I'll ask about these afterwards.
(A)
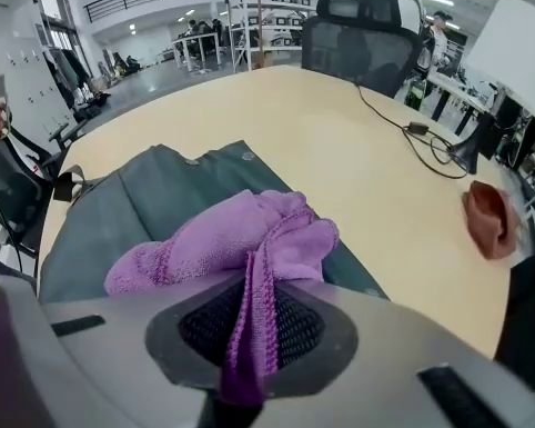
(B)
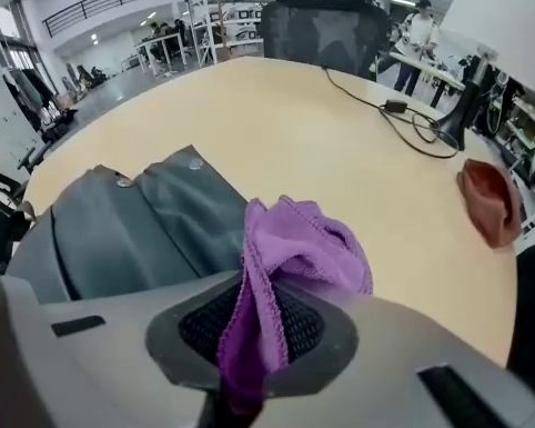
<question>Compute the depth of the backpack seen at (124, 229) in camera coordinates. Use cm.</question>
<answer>Close to 10.9 centimeters.</answer>
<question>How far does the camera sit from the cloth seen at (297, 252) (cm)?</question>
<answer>10.9 centimeters, roughly.</answer>
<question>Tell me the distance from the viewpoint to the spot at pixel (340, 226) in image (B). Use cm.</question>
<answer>Maybe 12.0 centimeters.</answer>
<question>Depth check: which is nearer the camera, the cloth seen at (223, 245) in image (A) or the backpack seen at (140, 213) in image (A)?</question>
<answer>Pretty sure it's the cloth.</answer>
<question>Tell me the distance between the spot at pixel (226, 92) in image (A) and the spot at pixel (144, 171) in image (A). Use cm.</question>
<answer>About 41.9 centimeters apart.</answer>
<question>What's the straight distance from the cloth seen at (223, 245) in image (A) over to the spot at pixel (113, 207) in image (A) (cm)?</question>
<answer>Roughly 12.6 centimeters in a straight line.</answer>
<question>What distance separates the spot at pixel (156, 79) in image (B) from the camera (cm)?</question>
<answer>It's roughly 224.9 centimeters from the lens.</answer>
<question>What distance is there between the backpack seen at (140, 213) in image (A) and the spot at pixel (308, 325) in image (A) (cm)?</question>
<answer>About 15.6 centimeters, straight-line.</answer>
